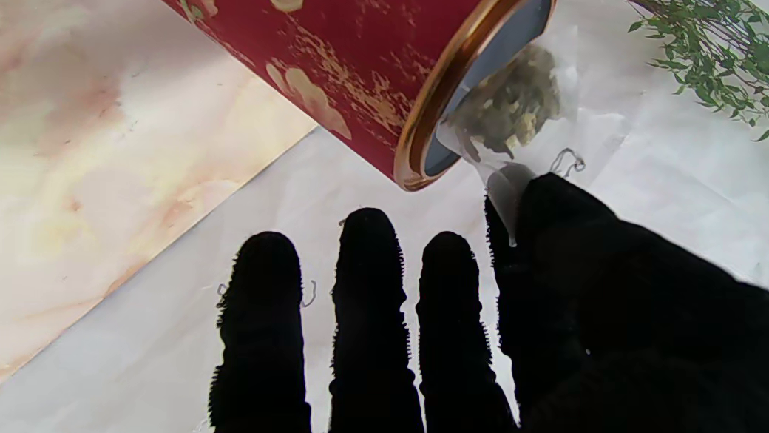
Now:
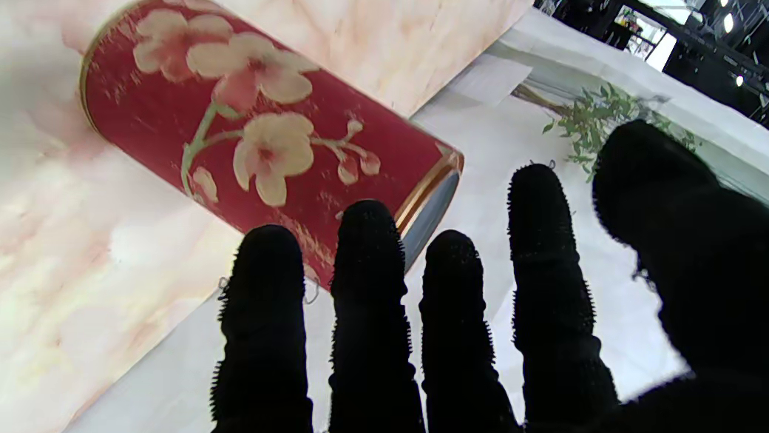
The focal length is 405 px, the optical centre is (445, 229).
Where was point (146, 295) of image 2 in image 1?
[171, 169]
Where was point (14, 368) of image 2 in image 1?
[29, 229]
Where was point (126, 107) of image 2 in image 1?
out of view
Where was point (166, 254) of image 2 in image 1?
[191, 123]
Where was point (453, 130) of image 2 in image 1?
hidden
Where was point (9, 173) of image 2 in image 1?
out of view
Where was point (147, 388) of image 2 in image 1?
[180, 270]
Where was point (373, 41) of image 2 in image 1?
out of view
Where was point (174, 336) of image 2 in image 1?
[208, 221]
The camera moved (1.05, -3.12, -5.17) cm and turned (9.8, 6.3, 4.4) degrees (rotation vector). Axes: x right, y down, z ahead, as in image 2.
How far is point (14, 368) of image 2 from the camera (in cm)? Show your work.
In image 1: (29, 229)
Lens distortion: too large to triangulate
Depth by eye ~ 24.2 cm
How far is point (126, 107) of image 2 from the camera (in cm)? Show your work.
In image 1: out of view, so can't triangulate
Depth by eye ~ 18.9 cm
